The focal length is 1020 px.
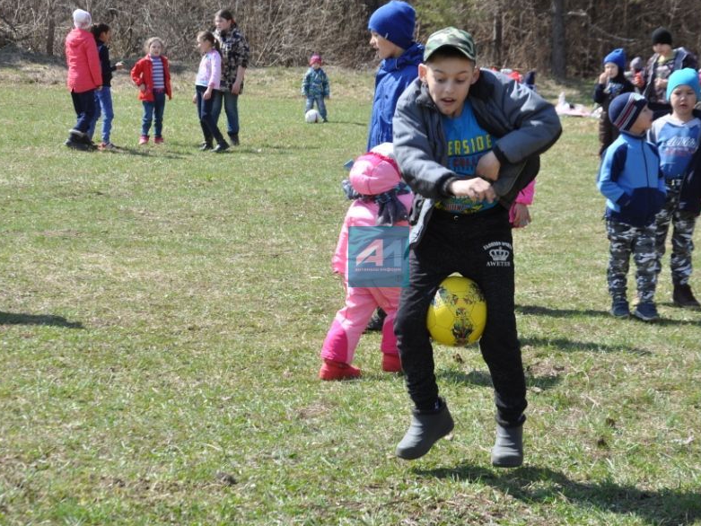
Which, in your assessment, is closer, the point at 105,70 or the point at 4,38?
the point at 105,70

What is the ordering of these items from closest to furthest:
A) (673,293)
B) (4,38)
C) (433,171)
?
(433,171)
(673,293)
(4,38)

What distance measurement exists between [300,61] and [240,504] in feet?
102

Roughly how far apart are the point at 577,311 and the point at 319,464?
148 inches

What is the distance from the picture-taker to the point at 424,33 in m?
35.6

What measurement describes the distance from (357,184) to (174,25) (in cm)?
2958

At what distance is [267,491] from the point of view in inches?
165

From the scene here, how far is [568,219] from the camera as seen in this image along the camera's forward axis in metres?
12.7

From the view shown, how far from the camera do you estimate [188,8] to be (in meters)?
34.1

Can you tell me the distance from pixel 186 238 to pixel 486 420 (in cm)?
578

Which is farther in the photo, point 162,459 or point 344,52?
point 344,52

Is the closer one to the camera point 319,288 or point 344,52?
point 319,288

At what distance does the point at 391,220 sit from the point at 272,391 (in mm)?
1144

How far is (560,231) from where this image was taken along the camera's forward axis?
11.9 meters

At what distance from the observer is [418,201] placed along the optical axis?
4.33 metres

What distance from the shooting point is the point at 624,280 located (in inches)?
296

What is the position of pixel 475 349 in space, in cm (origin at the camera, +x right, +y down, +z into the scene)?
(80, 56, 657)

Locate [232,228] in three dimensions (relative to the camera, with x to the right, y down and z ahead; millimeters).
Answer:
(-1252, -369, 10951)

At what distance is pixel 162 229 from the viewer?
10697 millimetres

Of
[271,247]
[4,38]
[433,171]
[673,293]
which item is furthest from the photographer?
[4,38]

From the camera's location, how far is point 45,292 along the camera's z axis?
25.5ft

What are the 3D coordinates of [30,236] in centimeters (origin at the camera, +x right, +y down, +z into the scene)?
(-305, -25, 985)

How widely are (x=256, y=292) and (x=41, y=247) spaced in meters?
2.41
